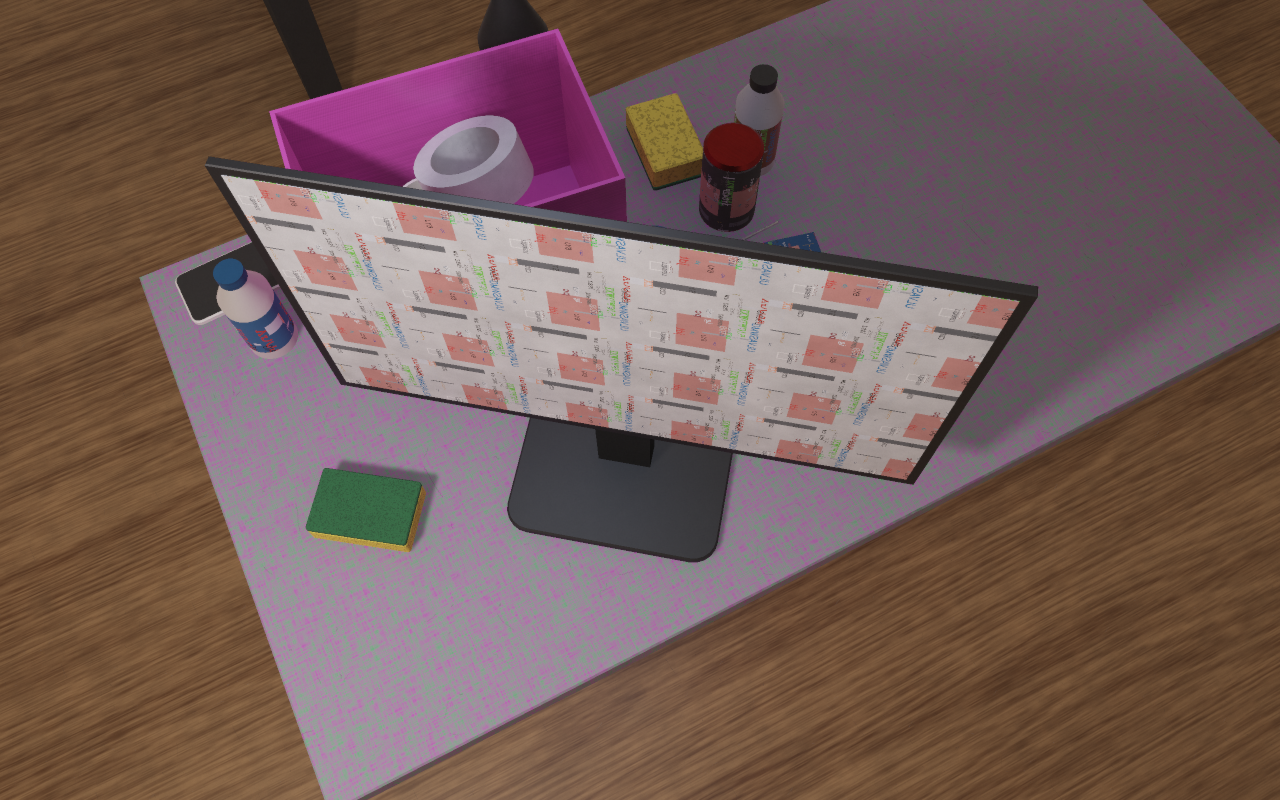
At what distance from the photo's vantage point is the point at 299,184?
0.708 m

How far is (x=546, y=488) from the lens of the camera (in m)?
1.082

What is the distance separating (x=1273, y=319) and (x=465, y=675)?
0.962 m

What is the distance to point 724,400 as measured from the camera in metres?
0.885

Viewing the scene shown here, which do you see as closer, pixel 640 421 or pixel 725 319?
pixel 725 319

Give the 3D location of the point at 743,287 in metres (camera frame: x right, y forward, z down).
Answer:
(0.071, 0.717, -0.077)

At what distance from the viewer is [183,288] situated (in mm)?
1189

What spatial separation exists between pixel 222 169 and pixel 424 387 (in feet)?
1.058

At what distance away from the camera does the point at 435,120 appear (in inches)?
43.87

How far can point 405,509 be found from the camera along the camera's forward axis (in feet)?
3.455

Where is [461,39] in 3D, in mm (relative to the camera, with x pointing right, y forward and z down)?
(-412, 2410, -833)

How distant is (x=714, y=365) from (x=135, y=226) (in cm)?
180.4

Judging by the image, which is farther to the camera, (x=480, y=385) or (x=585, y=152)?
(x=585, y=152)

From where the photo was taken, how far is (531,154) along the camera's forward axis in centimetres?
122.0

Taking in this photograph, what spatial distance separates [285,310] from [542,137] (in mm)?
348

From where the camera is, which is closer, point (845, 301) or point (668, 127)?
point (845, 301)

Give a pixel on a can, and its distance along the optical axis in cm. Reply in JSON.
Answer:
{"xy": [730, 176], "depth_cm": 112.4}

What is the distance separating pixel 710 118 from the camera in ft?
4.249

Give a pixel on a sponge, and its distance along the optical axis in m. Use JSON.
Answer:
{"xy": [665, 141], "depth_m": 1.232}
